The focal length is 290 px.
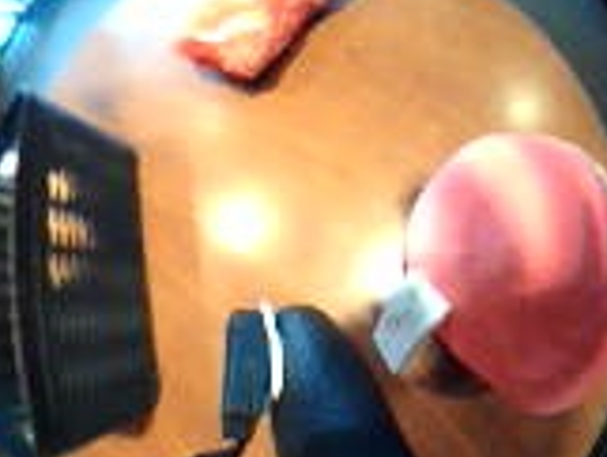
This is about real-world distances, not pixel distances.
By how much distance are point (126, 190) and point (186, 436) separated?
0.816 ft

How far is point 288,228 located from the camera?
217 mm

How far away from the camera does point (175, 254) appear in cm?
24.4

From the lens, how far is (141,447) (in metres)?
0.218

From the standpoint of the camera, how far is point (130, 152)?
272 millimetres

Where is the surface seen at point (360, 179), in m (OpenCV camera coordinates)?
(0.038, -0.032, 0.208)

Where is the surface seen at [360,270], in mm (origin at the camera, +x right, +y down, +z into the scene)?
(36, 25, 198)

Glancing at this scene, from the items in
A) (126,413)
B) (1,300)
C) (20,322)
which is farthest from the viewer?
(1,300)

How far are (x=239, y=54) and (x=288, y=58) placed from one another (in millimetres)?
45

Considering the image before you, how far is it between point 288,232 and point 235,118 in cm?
10.8

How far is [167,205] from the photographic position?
25.6cm

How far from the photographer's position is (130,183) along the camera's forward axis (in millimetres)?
261

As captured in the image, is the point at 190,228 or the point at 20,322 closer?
the point at 20,322

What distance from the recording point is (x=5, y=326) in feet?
0.831

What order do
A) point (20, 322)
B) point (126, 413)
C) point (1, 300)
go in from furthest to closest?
1. point (1, 300)
2. point (126, 413)
3. point (20, 322)

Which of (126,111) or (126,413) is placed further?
(126,111)

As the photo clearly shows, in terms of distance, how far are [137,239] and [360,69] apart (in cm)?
24.0

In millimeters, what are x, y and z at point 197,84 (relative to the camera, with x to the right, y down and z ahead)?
(-88, -143, 268)

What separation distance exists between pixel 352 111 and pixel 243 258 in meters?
0.133

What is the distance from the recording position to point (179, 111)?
27.0 cm

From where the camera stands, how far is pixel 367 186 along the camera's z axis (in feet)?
0.677

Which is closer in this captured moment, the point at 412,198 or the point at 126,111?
the point at 412,198
